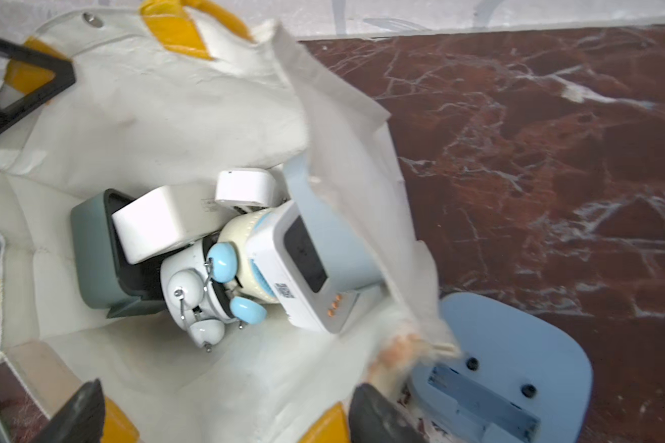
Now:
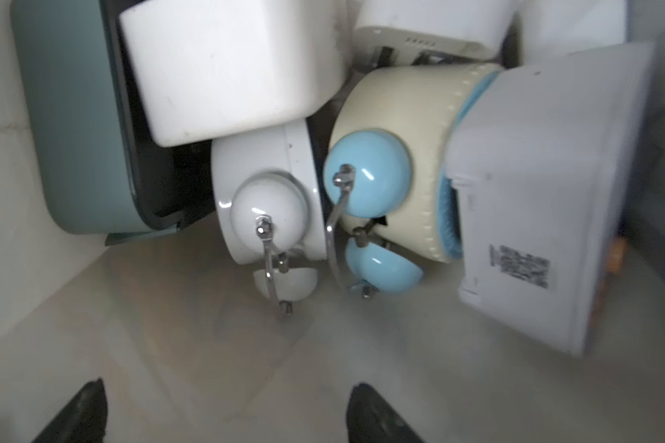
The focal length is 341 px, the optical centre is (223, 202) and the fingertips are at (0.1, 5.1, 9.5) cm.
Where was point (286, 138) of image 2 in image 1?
[192, 252]
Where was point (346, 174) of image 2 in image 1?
[212, 263]
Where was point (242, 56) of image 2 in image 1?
[155, 225]
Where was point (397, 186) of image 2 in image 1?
[232, 264]
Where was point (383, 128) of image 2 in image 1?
[228, 240]
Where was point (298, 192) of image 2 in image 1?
[197, 276]
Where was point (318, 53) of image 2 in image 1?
[185, 219]
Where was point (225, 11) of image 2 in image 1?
[149, 209]
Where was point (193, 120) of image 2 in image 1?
[142, 251]
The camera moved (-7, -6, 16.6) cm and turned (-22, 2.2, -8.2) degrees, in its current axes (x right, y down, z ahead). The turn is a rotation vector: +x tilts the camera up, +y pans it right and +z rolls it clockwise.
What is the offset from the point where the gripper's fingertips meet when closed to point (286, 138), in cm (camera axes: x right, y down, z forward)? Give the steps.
Same point in image 1: (192, 252)
Lens distortion: small
Without the rotation = (192, 252) rotated by (22, -2.2, 8.2) degrees = (180, 113)
Parallax in x = 180 - 286 = -106 px
Pixels from centre = 180 - 223 = -43 px
Depth = (focal length × move right - pixels from centre × move ahead) / parallax = (341 × (-7) - (-43) × 16.6) / (-106) = (-2387 - (-713.8)) / (-106) = -1673.2 / (-106) = 15.8 cm
Right of the camera ≈ 3.0 cm
Down from the camera ≈ -2.8 cm
Offset = (right, down, depth) - fingertips = (3.0, -2.8, 15.8) - (0.1, 5.1, 9.5) = (2.9, -7.9, 6.3) cm
Would the fingertips close on that exact spot? no
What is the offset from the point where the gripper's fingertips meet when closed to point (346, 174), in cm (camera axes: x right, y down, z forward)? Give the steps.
Same point in image 1: (212, 263)
Lens distortion: small
Without the rotation = (212, 263) rotated by (22, -2.2, 8.2) degrees = (199, 128)
Parallax in x = 199 - 346 = -147 px
Pixels from centre = 199 - 223 = -24 px
Depth = (focal length × move right - pixels from centre × move ahead) / parallax = (341 × (-7) - (-24) × 16.6) / (-147) = (-2387 - (-398.4)) / (-147) = -1988.6 / (-147) = 13.5 cm
Right of the camera = (x - centre x) × depth / focal length = (346 - 223) × 13.5 / 341 = 4.9 cm
Down from the camera = (y - centre y) × depth / focal length = (174 - 202) × 13.5 / 341 = -1.1 cm
Offset = (right, down, depth) - fingertips = (4.9, -1.1, 13.5) - (0.1, 5.1, 9.5) = (4.8, -6.2, 4.0) cm
Would the fingertips close on that exact spot? no
